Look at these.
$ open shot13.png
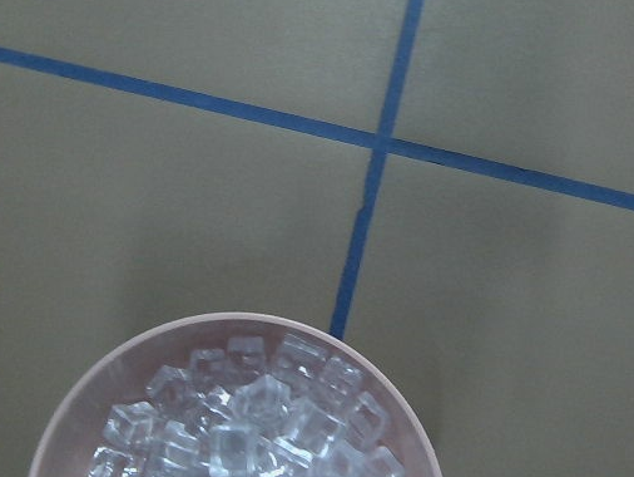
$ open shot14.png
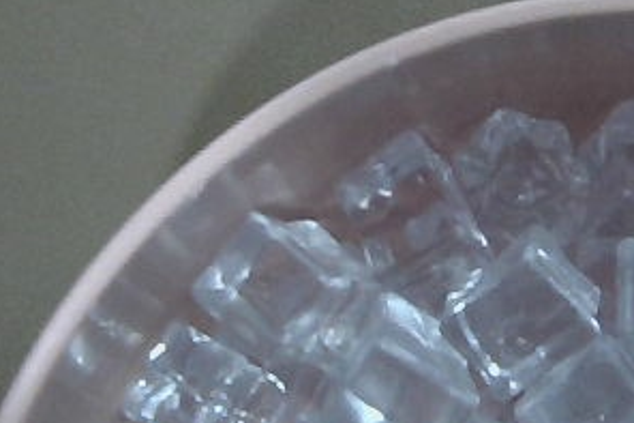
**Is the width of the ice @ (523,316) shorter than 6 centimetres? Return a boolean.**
True

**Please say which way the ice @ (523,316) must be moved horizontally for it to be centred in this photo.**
Left.

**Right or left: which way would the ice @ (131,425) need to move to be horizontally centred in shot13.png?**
Right.

